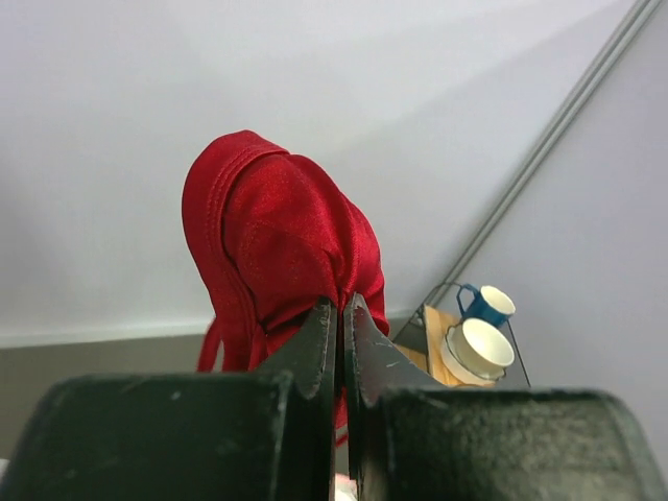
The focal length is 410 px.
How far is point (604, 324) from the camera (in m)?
0.828
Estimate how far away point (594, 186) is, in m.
0.861
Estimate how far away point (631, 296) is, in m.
0.788
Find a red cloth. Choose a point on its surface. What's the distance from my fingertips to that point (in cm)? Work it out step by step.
Where the fingertips would meet: pixel (341, 303), depth: about 14.9 cm
Red cloth: pixel (277, 239), depth: about 13.1 cm
Forward = object depth - fingertip depth = 13.1 - 14.9 = -1.8 cm
Right of the fingertips: about -2.1 cm
Down from the fingertips: about -2.3 cm
Distance = sqrt(forward^2 + right^2 + down^2) = sqrt((-1.8)^2 + (-2.1)^2 + (-2.3)^2) = 3.6 cm
